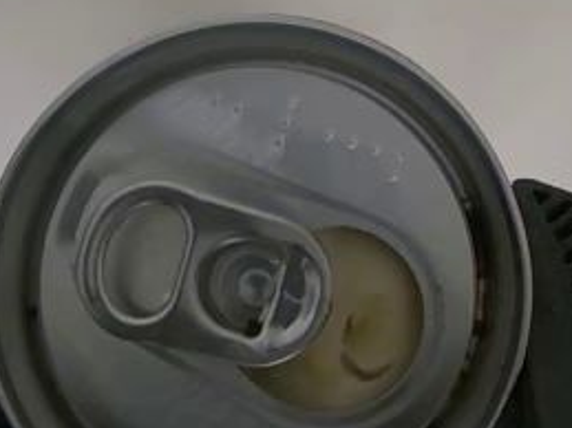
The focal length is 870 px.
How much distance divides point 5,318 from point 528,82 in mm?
206

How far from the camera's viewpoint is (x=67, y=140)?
3.53 inches

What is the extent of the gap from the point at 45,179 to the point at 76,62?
0.183 metres

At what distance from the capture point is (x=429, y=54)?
0.261 metres

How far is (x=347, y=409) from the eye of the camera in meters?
0.088

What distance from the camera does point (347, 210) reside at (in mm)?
89

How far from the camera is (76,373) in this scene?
0.090 metres

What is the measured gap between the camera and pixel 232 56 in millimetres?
90

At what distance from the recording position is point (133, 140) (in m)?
0.090

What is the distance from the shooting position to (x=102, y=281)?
8.7 cm

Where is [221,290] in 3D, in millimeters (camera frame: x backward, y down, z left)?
(-86, 7, 6)

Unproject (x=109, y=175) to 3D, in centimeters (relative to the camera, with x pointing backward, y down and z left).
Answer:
(-9.0, -0.4, 1.8)

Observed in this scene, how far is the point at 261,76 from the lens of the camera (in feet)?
0.295

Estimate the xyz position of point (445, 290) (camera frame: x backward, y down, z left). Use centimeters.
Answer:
(-8.9, 0.8, -1.6)
